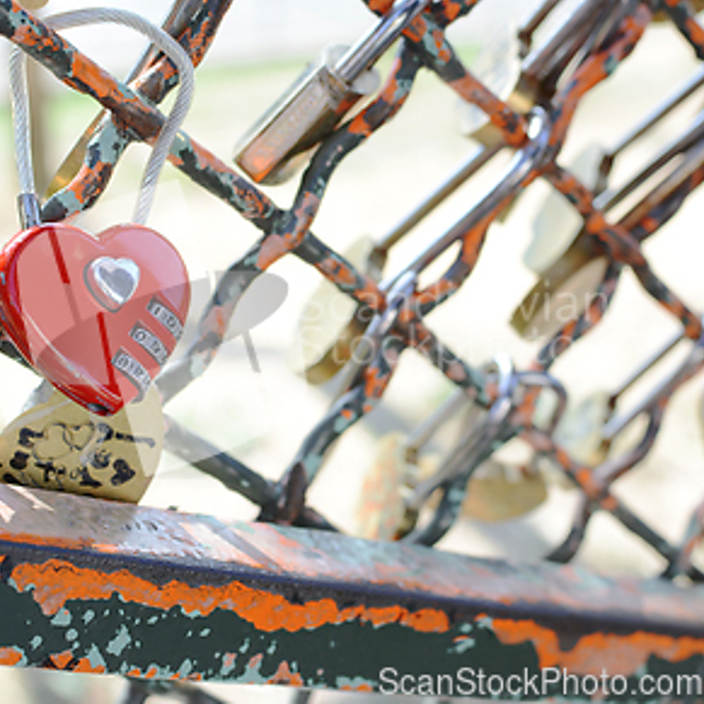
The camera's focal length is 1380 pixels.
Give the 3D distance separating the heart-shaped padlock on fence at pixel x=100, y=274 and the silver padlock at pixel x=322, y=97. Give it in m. 0.070
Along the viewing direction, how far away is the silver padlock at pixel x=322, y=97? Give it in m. 0.310
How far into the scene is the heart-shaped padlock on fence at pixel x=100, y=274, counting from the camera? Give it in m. 0.275
